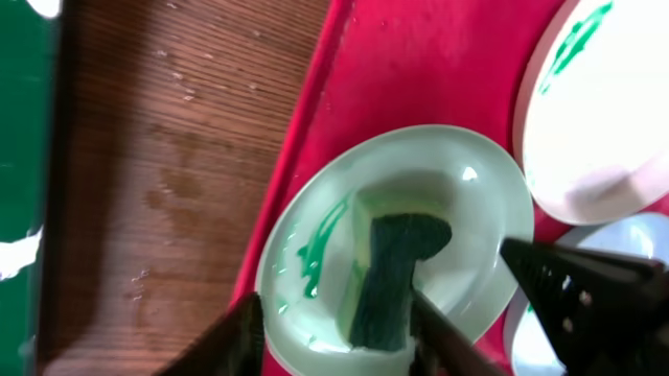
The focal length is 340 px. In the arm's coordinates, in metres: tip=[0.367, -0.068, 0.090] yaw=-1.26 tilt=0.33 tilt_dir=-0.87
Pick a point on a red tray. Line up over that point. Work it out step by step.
Red tray: pixel (419, 62)
Spot straight below the gripper: (280, 193)
Offset right in the picture ≈ 0.078 m
Offset up in the picture ≈ 0.069 m
Picture right, in the arm's axes = (cos(yaw), sin(yaw)) = (cos(-1.26), sin(-1.26)) = (0.306, -0.952)
Picture up, in the arm's axes = (-sin(yaw), cos(yaw)) = (0.952, 0.306)
Move = offset right × picture right + offset up × picture up = 0.078 × (0.306, -0.952) + 0.069 × (0.952, 0.306) = (0.090, -0.053) m
Goal = tip + move = (0.367, -0.068) + (0.090, -0.053) = (0.457, -0.121) m
Length of the move = √(0.090² + (-0.053)²) = 0.104 m
Lined up before the move (within 0.02 m)? 0.104 ≥ 0.02, so no
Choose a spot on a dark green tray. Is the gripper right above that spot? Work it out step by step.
Dark green tray: pixel (28, 31)
Spot straight below the gripper: (280, 193)
Offset right in the picture ≈ -0.094 m
Offset up in the picture ≈ 0.076 m
Picture right, in the arm's axes = (cos(yaw), sin(yaw)) = (cos(-1.26), sin(-1.26)) = (0.306, -0.952)
Picture up, in the arm's axes = (-sin(yaw), cos(yaw)) = (0.952, 0.306)
Move = offset right × picture right + offset up × picture up = -0.094 × (0.306, -0.952) + 0.076 × (0.952, 0.306) = (0.044, 0.113) m
Goal = tip + move = (0.367, -0.068) + (0.044, 0.113) = (0.411, 0.045) m
Length of the move = √(0.044² + 0.113²) = 0.121 m
Lined up (within 0.02 m)? 0.121 ≥ 0.02, so no
